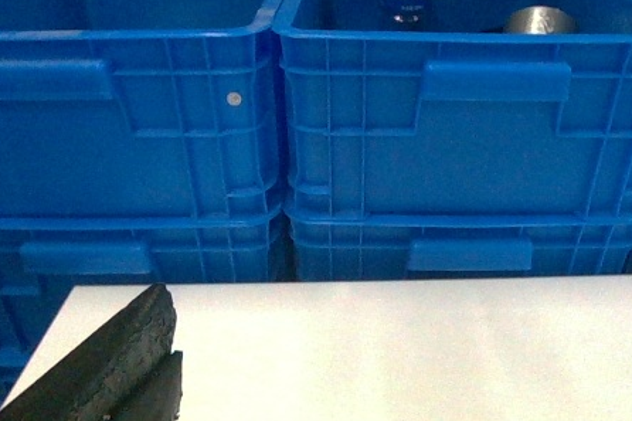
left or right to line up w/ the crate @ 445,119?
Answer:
Right
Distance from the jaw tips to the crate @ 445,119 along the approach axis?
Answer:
32.0 centimeters
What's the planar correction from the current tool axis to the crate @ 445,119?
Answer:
5.3 centimeters right and 11.3 centimeters down
